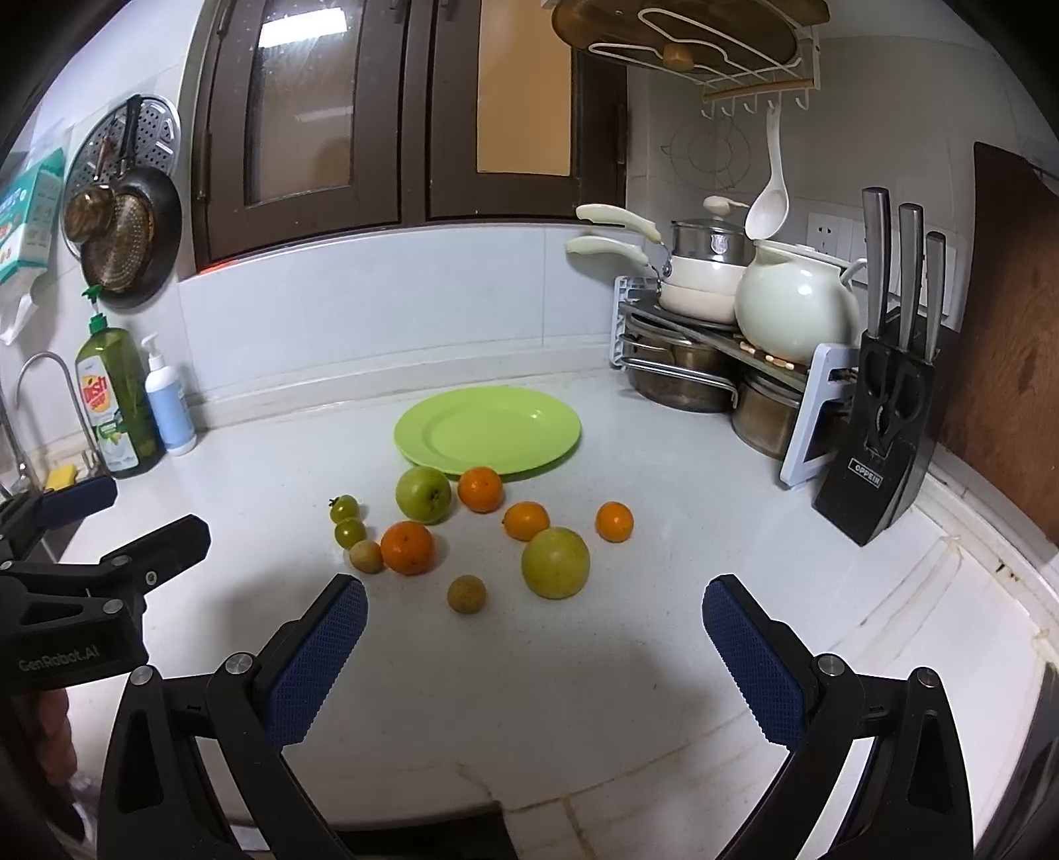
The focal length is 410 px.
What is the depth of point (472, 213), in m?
0.575
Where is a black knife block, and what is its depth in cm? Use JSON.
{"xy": [869, 485], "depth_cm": 30.2}
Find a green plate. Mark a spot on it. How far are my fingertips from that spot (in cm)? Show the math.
Where the fingertips would meet: at (539, 566), depth: about 12.9 cm
Green plate: at (502, 428), depth: about 50.4 cm
Ahead = object depth - fingertip depth = 50.4 - 12.9 = 37.5 cm
Right of the fingertips: about -4.4 cm
Down from the fingertips: about -6.9 cm
Total distance = sqrt(ahead^2 + right^2 + down^2) = sqrt(37.5^2 + (-4.4)^2 + (-6.9)^2) = 38.4 cm
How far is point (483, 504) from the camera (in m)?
0.357
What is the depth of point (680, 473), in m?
0.430
